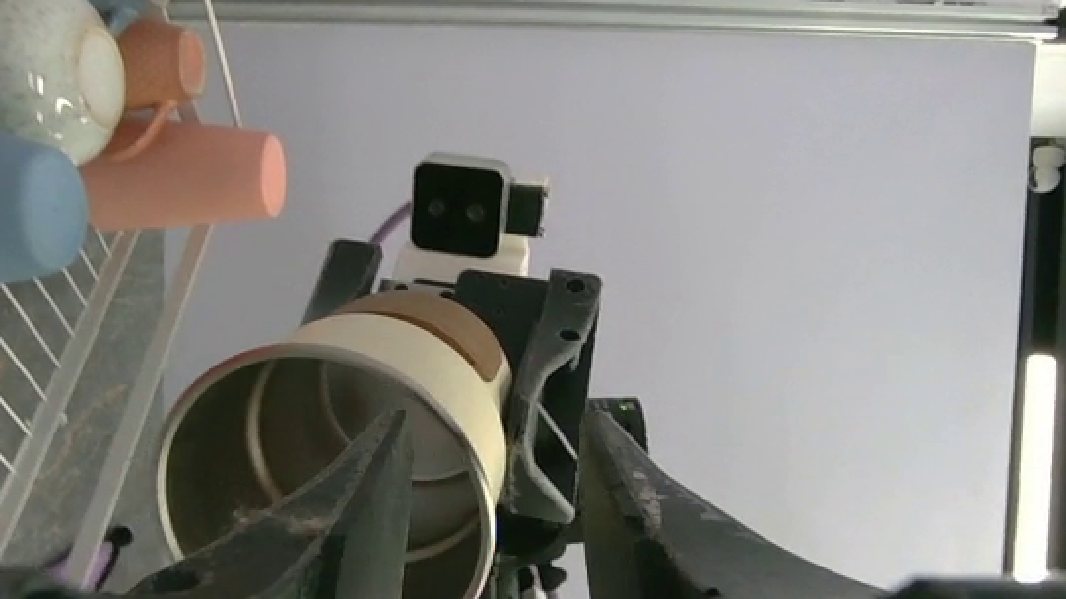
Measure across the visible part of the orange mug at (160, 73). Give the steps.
True size ~ 7.8 cm
Opposite edges: (152, 141), (167, 22)
Apparent size = sqrt((167 - 152)**2 + (141 - 22)**2) = 120 px
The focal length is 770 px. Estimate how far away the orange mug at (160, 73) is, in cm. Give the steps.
Depth = focal length * true size / apparent size = 770 * 7.8 / 120 = 50.0 cm
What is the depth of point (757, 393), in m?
0.85
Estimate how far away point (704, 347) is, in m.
0.85
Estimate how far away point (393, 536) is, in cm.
11.7
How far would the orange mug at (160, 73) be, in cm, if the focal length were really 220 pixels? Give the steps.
Depth = focal length * true size / apparent size = 220 * 7.8 / 120 = 14.3 cm
